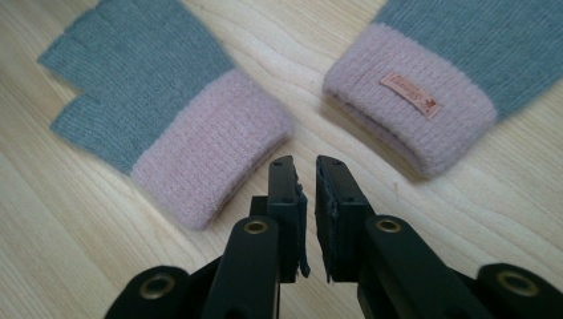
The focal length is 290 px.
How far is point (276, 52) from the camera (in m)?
0.178
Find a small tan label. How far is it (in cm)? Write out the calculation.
Pixel: (410, 93)
Endpoints: (386, 75), (436, 113)
Span in pixels = sqrt((436 - 386)**2 + (113 - 75)**2) = 63 px
True span ~ 3.1 cm
Distance from the camera = focal length * true span / span in pixels = 290 * 3.1 / 63 = 14.3 cm
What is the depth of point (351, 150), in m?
0.161
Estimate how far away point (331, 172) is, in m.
0.094
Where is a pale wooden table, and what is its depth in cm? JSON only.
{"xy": [81, 226], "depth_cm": 16.0}
